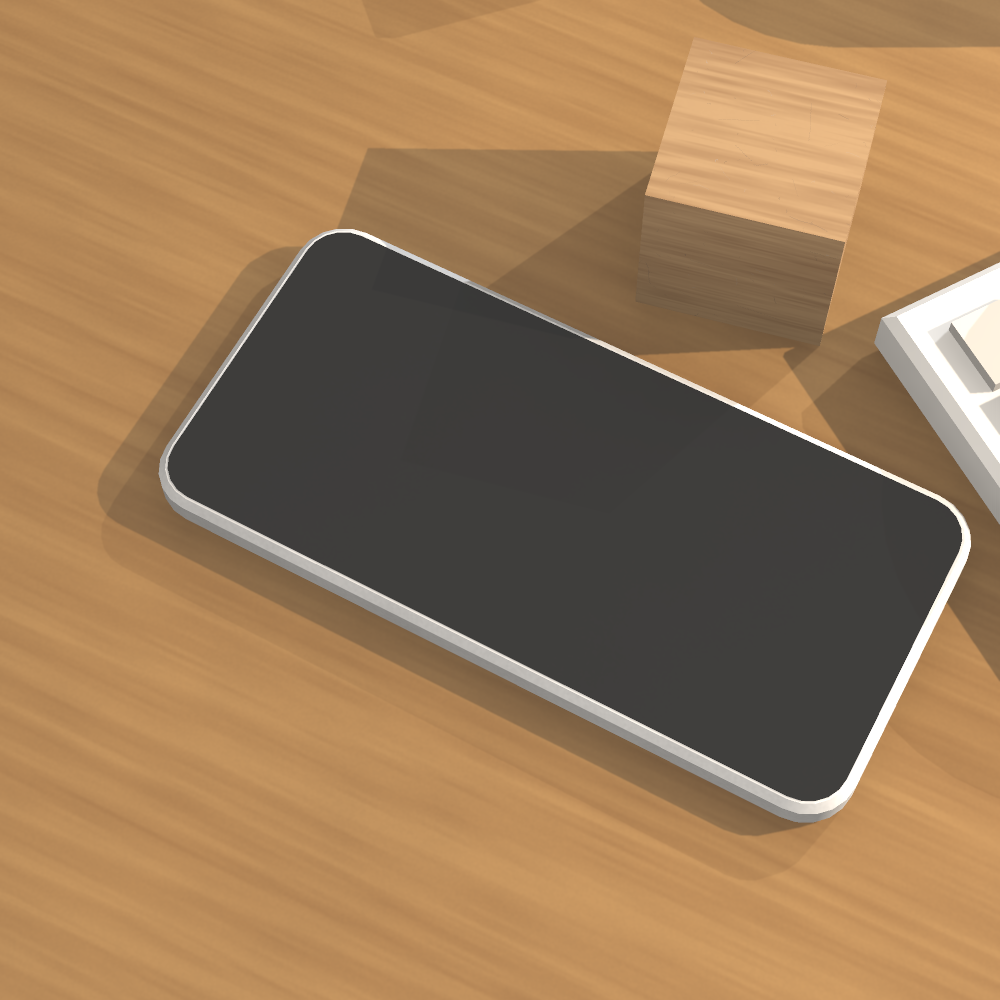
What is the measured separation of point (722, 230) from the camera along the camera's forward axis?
42.2 cm

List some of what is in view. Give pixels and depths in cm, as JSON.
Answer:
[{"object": "block", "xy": [756, 189], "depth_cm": 41.9}]

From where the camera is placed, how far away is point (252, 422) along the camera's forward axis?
0.433 metres

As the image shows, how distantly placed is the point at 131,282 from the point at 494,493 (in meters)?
0.094

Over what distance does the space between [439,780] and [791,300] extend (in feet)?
0.393

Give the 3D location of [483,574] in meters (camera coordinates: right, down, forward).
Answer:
(-0.003, 0.014, 0.418)

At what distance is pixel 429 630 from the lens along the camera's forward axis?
415 millimetres

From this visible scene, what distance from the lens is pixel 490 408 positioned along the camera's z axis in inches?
17.10

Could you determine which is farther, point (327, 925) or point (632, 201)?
point (632, 201)

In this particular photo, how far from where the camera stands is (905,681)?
409 millimetres

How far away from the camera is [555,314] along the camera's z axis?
453 millimetres

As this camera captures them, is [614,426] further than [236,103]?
No

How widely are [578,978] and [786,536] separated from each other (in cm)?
9.4

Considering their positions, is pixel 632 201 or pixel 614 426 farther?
pixel 632 201

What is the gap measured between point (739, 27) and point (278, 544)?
16.3cm

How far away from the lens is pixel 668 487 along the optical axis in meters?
0.426

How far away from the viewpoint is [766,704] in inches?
15.99

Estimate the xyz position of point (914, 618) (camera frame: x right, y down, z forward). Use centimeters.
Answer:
(7.9, 2.3, 41.3)
